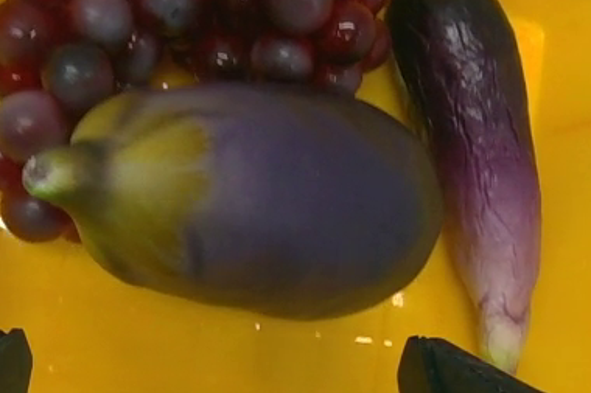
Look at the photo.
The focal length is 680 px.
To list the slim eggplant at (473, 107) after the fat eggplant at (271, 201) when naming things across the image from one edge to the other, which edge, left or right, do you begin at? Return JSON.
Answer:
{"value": "left"}
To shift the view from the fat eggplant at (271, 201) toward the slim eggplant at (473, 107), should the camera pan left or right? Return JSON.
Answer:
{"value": "right"}
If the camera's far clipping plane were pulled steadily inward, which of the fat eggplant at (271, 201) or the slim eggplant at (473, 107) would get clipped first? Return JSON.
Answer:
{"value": "the slim eggplant"}
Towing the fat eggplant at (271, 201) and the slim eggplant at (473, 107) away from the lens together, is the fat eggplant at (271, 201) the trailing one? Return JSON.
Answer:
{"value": "yes"}
